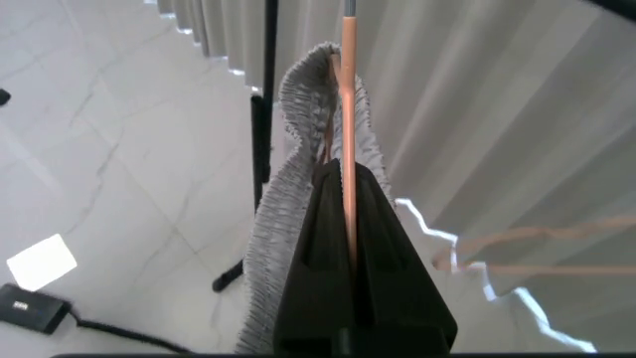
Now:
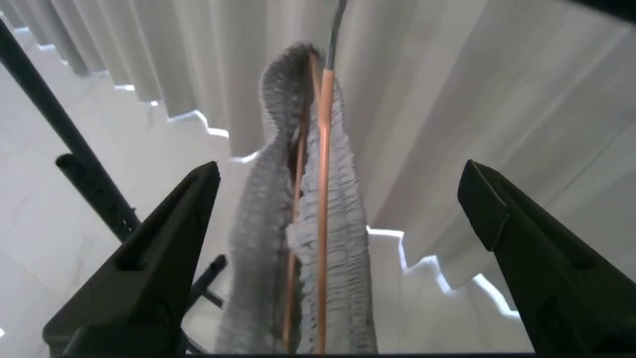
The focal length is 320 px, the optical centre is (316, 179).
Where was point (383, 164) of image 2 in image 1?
[453, 168]
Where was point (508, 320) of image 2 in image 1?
[548, 339]
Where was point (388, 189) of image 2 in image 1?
[452, 192]
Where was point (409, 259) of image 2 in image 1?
[460, 260]
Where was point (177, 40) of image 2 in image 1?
[295, 39]
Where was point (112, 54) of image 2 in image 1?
[235, 43]
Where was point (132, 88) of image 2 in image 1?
[242, 73]
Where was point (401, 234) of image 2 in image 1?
[455, 238]
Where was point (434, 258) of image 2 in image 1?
[484, 264]
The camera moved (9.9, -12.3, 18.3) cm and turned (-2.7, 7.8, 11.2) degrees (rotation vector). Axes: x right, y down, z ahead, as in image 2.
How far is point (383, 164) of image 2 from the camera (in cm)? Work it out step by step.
Match in image 1: (453, 168)
Lens distortion: small
Without the rotation = (453, 168) rotated by (2.7, -7.8, -11.2) degrees = (399, 133)
Parallax in y = 133 - 164 = -31 px
Pixels from centre = 133 - 179 = -46 px
Depth = (focal length · move down - pixels from centre · move ahead) / parallax = (320 · (-12.3) - (-46) · 18.3) / (-31) = (-3936 - (-841.8)) / (-31) = -3094.2 / (-31) = 99.8 cm
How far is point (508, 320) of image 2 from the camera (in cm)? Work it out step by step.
Match in image 1: (548, 339)
Lens distortion: small
Without the rotation = (548, 339) rotated by (2.7, -7.8, -11.2) degrees = (506, 269)
Parallax in y = 269 - 320 = -51 px
Pixels from centre = 269 - 179 = 90 px
Depth = (focal length · move down - pixels from centre · move ahead) / parallax = (320 · (-12.3) - 90 · 18.3) / (-51) = (-3936 - 1647) / (-51) = -5583 / (-51) = 109.5 cm
